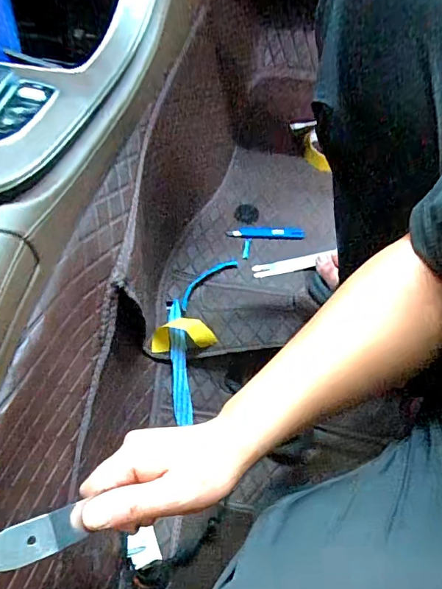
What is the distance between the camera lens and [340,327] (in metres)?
0.36

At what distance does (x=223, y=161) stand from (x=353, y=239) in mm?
295

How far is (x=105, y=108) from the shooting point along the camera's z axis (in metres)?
0.41

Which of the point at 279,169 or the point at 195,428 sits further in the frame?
the point at 279,169

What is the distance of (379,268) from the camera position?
1.228ft

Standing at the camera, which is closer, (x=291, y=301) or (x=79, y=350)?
(x=79, y=350)

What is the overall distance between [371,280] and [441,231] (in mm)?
62

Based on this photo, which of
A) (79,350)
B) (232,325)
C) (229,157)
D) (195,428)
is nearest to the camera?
(195,428)

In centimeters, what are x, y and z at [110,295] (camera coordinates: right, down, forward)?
(-12.1, 0.3, 45.8)

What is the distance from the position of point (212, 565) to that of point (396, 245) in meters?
0.46

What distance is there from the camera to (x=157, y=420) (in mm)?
609

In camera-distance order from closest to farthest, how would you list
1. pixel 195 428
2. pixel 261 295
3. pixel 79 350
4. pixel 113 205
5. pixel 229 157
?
pixel 195 428 < pixel 79 350 < pixel 113 205 < pixel 261 295 < pixel 229 157

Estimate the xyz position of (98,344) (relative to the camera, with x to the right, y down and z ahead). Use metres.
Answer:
(-0.135, 0.056, 0.450)

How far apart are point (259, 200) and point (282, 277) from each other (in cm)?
17.1

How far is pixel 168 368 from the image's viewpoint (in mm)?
640

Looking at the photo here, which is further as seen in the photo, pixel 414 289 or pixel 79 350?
pixel 79 350

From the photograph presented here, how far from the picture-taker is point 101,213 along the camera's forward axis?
0.44 meters

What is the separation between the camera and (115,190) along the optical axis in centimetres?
46.8

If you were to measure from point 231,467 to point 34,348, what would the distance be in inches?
7.16

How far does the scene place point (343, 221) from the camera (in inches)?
25.65

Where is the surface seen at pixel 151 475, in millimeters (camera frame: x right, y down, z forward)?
(-49, 128, 278)

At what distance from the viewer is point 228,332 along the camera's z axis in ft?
2.09

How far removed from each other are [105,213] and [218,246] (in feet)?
1.08
